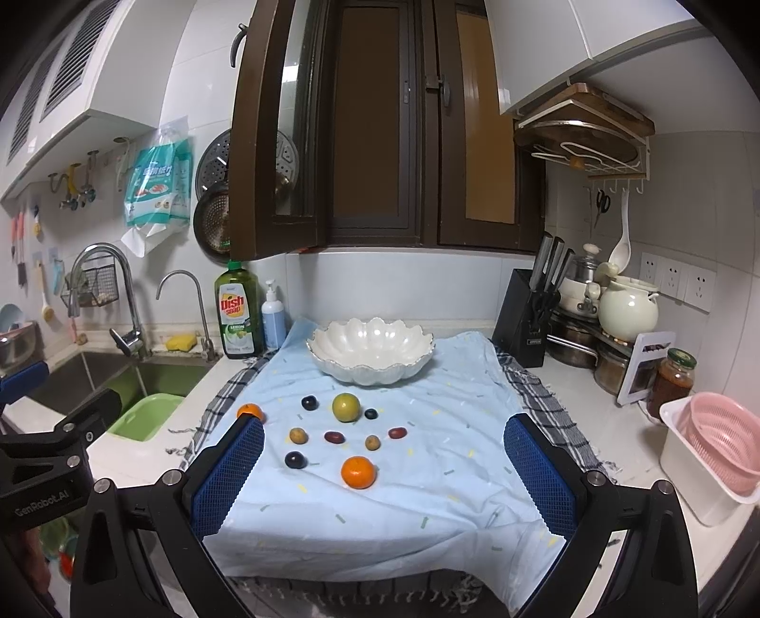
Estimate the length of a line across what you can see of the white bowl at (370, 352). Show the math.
True size ≈ 26.9 cm
Edges: (311, 354), (433, 349)
Apparent size = √((433 − 311)² + (354 − 349)²) = 122 px
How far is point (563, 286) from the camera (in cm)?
65.0
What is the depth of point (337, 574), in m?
0.267
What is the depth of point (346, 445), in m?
0.418
